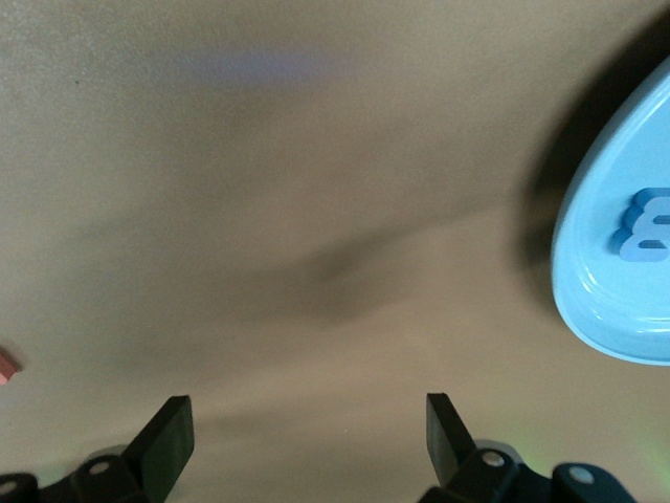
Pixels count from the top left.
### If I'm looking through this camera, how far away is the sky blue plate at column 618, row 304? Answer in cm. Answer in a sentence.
The sky blue plate at column 618, row 304 is at a depth of 21.0 centimetres.

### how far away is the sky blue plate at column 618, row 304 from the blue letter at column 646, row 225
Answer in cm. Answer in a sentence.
Going straight from the blue letter at column 646, row 225 to the sky blue plate at column 618, row 304 covers 5.1 centimetres.

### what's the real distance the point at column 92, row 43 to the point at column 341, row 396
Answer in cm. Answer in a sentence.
The vector from the point at column 92, row 43 to the point at column 341, row 396 has a length of 23.1 centimetres.

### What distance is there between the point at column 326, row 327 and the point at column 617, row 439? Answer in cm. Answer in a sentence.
Measured point to point, the point at column 326, row 327 and the point at column 617, row 439 are 27.0 centimetres apart.

